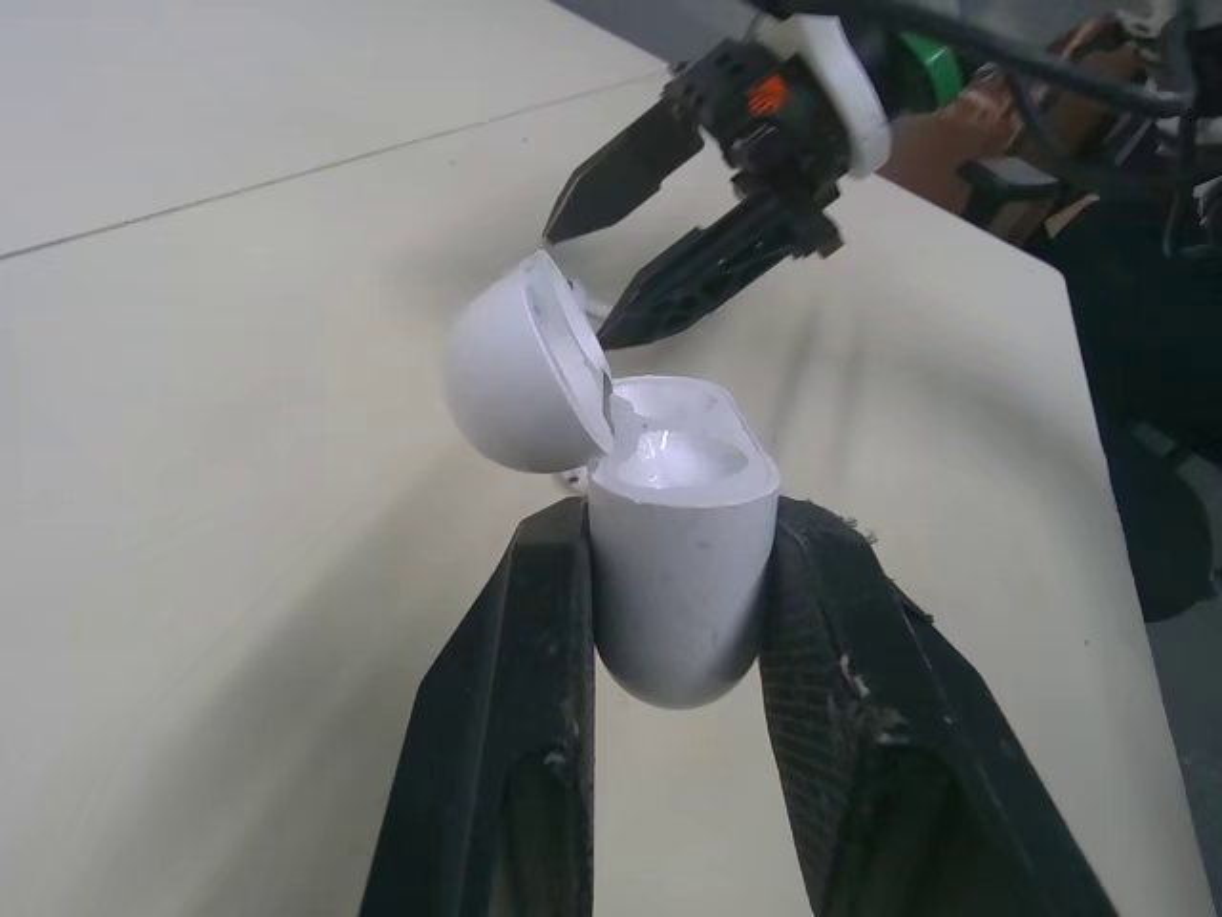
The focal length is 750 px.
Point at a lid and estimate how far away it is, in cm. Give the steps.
Position in the image: (527, 377)
Edges: (490, 287), (561, 470)
Span in the image = sqrt((561 - 490)^2 + (470 - 287)^2) = 196 px
True span ≈ 2.1 cm
Distance = focal length * true span / span in the image = 750 * 2.1 / 196 = 8.0 cm
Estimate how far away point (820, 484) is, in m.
0.274
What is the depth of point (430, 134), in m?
0.372
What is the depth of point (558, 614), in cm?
6.9
